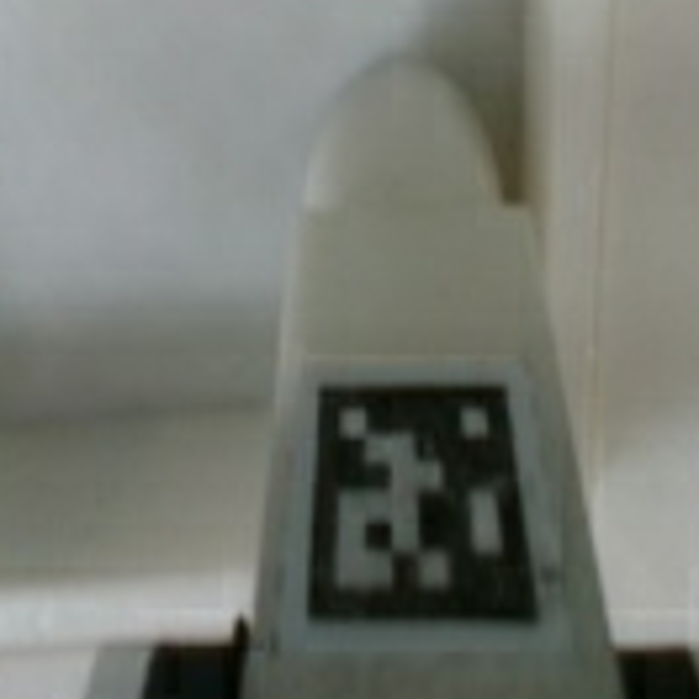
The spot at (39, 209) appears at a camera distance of 14.2 cm.
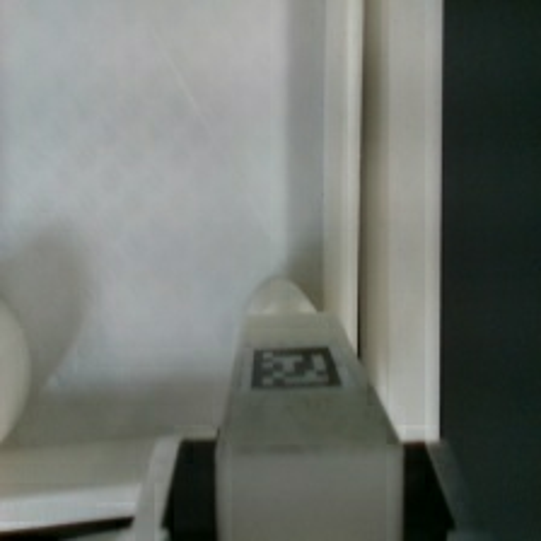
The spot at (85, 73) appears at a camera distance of 14.7 cm.
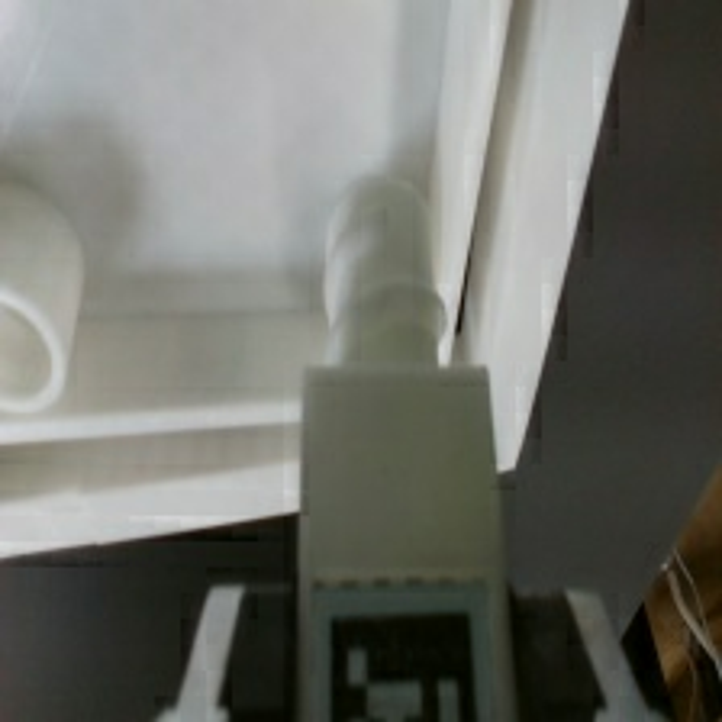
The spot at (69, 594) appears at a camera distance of 27.9 cm.
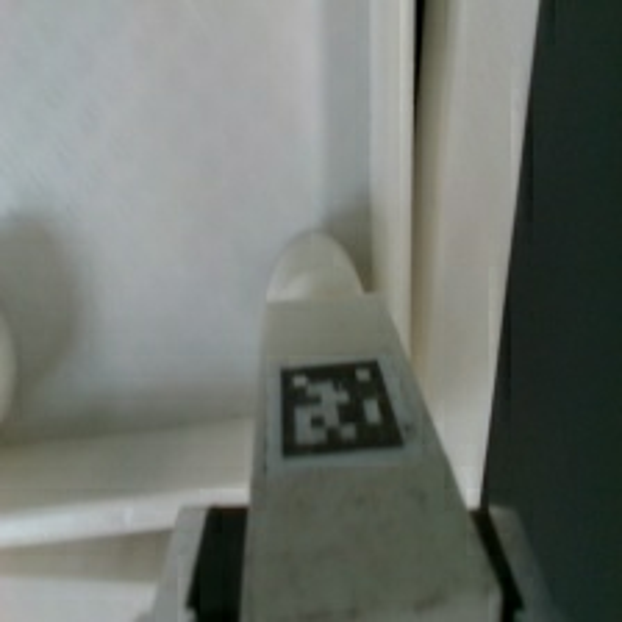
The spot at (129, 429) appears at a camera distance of 15.0 cm.
